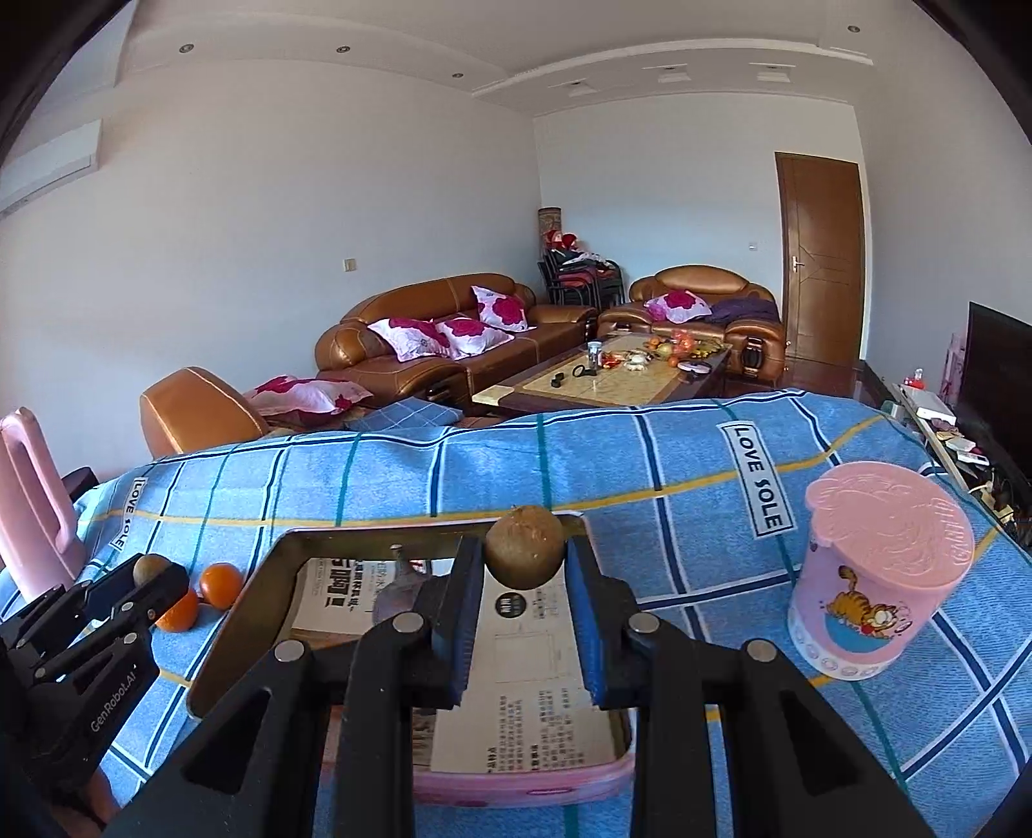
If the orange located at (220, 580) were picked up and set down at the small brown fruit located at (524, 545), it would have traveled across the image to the right.
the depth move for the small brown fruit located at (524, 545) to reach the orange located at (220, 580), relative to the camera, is farther
